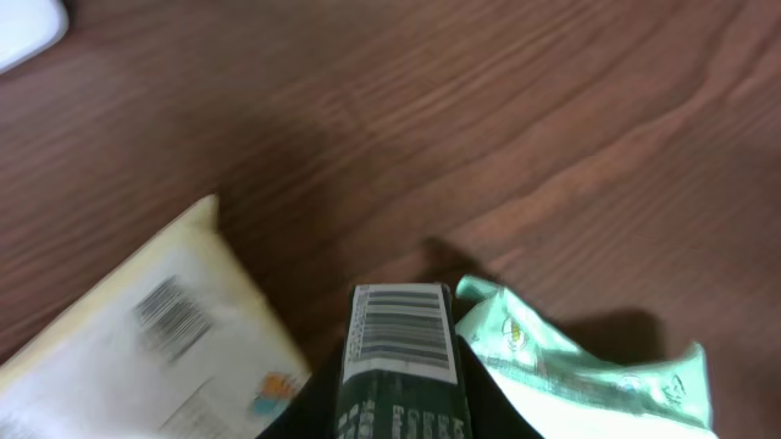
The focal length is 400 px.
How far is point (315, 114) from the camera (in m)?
0.187
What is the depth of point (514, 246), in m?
0.180
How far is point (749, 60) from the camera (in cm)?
20.6
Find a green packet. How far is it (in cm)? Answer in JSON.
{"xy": [403, 394], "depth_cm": 6.3}
